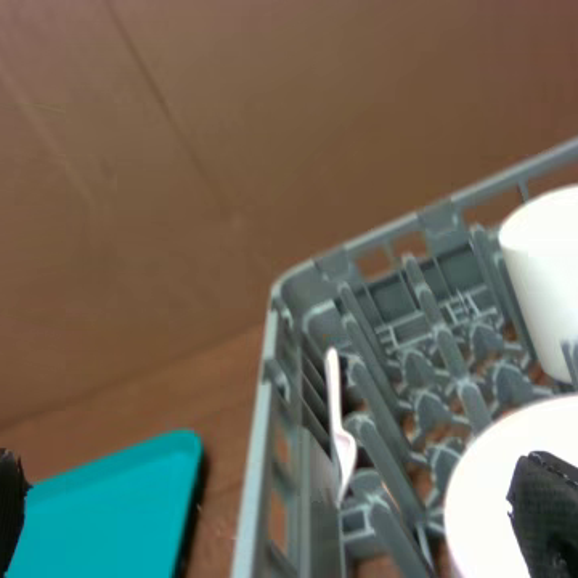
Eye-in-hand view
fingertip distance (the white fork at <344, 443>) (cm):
27.8
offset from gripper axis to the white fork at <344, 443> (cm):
5.2 right, 17.5 down
